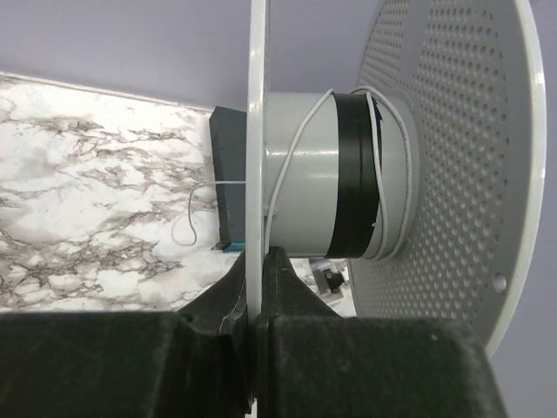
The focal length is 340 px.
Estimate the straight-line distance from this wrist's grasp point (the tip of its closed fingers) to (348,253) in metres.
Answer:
0.04

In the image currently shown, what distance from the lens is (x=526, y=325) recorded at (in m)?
0.66

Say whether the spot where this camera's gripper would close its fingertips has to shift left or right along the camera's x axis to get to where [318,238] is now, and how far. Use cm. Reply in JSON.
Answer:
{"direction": "right", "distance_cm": 2.2}

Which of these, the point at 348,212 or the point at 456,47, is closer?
the point at 456,47

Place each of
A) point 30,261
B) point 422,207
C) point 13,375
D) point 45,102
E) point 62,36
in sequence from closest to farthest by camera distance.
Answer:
point 13,375, point 422,207, point 30,261, point 62,36, point 45,102

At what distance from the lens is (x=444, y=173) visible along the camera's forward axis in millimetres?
116

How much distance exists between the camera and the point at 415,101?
13.8 cm

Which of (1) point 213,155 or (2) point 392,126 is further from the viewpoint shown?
(1) point 213,155

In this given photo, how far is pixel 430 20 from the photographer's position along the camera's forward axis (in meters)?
0.13

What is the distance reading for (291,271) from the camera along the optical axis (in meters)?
0.11

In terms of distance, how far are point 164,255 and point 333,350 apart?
55.8 cm

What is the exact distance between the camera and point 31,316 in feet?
0.11

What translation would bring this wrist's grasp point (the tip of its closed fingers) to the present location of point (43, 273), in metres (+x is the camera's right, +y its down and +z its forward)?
(-0.318, 0.063, 0.310)

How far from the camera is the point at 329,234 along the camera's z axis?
0.14 meters

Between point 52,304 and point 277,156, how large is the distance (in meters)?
0.47

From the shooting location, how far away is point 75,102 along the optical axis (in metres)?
0.58

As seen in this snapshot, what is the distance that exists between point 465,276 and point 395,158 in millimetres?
52

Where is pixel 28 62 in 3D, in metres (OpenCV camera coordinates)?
(-0.403, -0.241, 0.538)

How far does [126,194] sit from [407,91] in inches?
20.41

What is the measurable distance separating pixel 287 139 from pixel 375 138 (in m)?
0.03

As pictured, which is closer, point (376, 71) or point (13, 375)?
point (13, 375)

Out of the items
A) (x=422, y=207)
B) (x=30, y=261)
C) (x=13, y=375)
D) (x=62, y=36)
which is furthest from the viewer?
(x=62, y=36)

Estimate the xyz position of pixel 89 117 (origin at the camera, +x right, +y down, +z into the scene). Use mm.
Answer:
(-330, -165, 581)

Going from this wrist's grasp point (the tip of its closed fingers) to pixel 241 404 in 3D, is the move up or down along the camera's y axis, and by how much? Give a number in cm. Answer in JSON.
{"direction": "down", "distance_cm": 2.4}

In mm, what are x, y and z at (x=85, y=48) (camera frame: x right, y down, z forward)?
(-311, -262, 536)

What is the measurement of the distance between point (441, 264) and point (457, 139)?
4.2 cm

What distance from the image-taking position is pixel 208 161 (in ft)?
2.19
